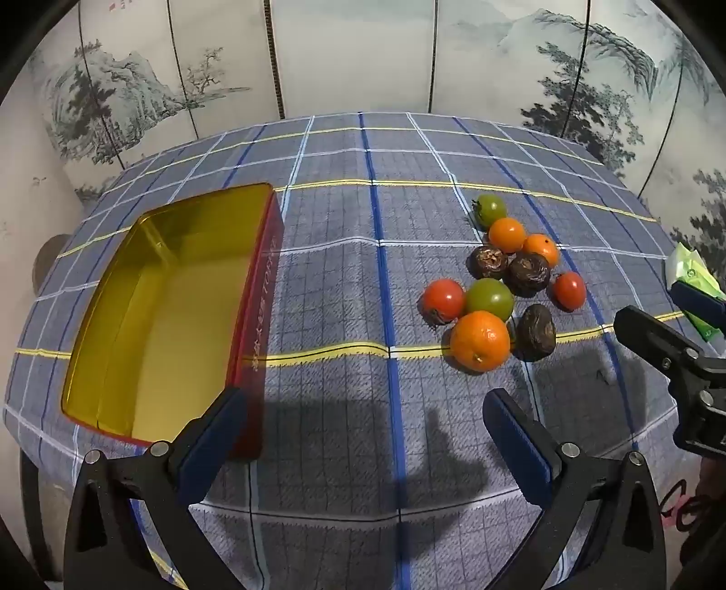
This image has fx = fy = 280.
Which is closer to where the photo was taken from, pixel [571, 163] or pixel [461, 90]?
pixel [571, 163]

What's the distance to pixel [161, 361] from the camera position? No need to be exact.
19cm

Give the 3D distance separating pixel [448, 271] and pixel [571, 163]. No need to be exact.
50cm

